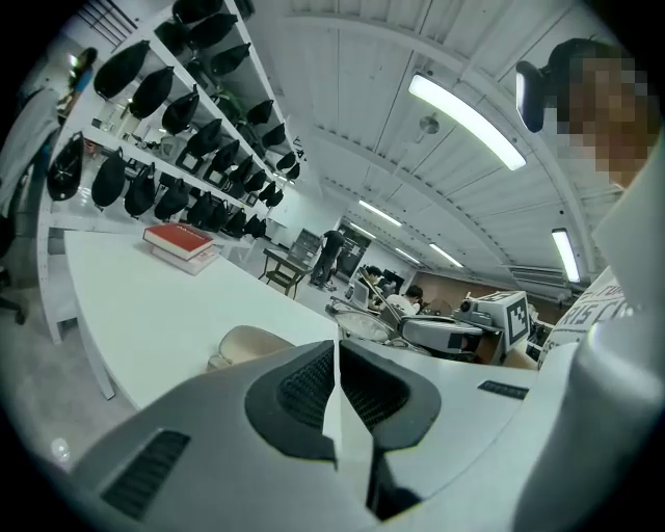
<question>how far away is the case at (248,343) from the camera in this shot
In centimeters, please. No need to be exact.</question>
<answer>It's about 26 cm away.</answer>
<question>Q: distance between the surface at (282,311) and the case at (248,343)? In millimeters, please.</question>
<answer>approx 280 mm</answer>
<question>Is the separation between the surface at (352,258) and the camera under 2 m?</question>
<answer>no</answer>
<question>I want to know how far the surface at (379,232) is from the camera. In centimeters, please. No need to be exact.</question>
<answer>Maybe 410 cm.</answer>
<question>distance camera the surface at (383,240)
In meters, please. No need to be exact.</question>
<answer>The depth is 4.09 m.</answer>
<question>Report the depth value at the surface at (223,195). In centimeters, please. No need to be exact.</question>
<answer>Depth: 104 cm.</answer>
